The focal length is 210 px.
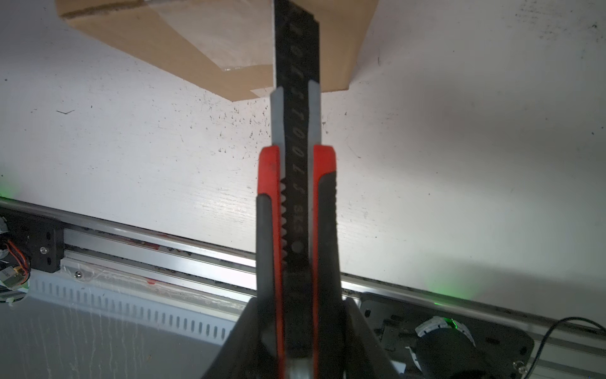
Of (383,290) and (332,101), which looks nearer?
(332,101)

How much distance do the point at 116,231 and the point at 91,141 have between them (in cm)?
11.2

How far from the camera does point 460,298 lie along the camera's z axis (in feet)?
0.840

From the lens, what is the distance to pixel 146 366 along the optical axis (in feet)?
1.024

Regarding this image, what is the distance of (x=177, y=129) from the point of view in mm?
256

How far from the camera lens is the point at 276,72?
71mm

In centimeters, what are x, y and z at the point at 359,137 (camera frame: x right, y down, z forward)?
(6.3, -5.1, 23.6)

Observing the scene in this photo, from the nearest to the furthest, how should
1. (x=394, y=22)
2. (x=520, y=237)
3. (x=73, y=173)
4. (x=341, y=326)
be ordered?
(x=341, y=326) < (x=394, y=22) < (x=520, y=237) < (x=73, y=173)

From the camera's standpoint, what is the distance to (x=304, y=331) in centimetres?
7.1

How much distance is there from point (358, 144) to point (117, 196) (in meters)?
0.313

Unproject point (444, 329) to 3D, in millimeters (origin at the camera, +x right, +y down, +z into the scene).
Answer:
(157, 149, 234)

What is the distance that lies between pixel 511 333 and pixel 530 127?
22.0 centimetres

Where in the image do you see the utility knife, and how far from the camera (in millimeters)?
(270, 171), 70 millimeters

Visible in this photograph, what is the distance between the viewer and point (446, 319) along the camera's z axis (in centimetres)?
24.5

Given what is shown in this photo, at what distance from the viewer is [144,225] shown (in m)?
0.281

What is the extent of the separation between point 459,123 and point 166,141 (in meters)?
0.334

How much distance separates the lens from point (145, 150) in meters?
0.264

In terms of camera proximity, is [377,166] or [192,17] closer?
[192,17]
